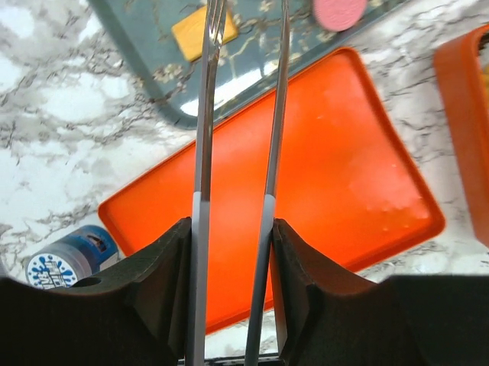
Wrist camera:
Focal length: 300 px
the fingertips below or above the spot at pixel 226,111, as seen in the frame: below
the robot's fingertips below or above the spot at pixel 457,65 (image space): below
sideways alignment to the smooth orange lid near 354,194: right by 11.5 cm
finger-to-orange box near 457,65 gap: 21.7 cm
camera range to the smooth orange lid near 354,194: 30.3 cm
